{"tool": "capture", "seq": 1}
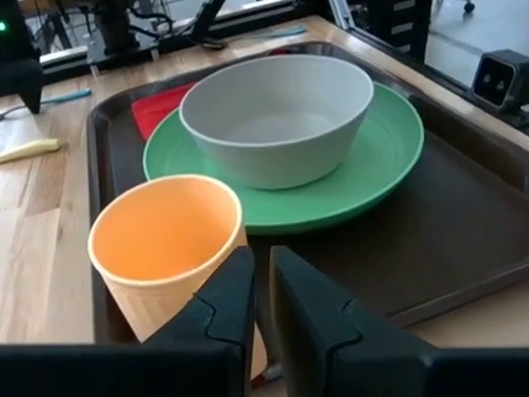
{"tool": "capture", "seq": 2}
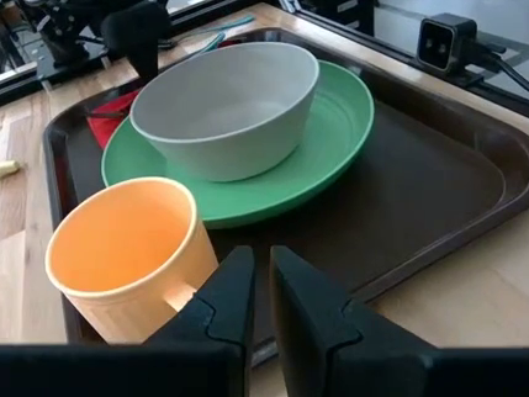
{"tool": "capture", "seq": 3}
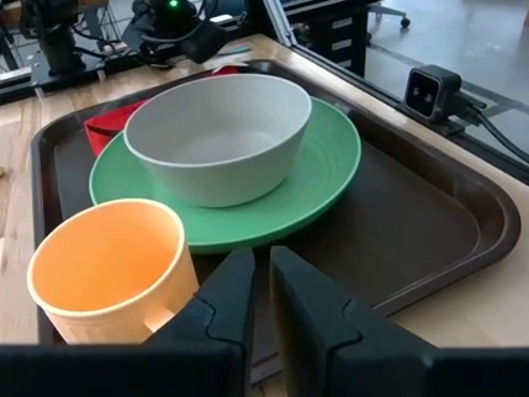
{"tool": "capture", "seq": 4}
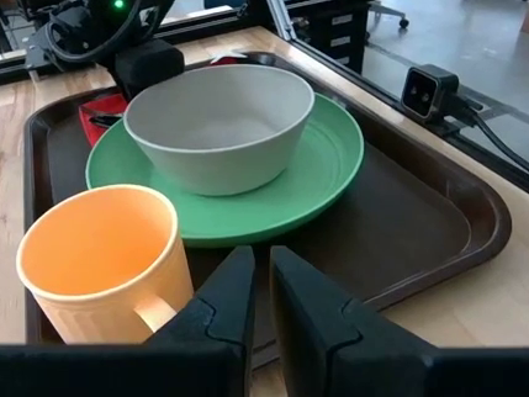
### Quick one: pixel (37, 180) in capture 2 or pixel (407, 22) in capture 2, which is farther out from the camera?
pixel (407, 22) in capture 2

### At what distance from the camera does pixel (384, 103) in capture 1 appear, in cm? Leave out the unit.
40.8

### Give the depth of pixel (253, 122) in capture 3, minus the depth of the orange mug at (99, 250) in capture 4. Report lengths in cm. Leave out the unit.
18.2

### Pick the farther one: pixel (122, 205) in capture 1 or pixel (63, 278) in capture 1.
pixel (63, 278) in capture 1

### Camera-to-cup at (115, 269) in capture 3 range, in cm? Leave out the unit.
25.7

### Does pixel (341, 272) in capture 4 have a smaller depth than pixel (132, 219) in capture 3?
No.

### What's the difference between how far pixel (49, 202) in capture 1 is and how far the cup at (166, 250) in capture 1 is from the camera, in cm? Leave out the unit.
14.0

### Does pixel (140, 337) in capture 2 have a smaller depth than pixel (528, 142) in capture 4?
Yes.

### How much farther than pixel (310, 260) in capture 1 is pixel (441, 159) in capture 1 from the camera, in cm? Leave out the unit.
7.2

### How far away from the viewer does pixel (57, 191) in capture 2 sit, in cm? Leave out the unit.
38.1

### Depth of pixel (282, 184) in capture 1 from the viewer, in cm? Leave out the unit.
34.6

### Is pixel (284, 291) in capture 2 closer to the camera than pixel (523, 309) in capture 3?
Yes.

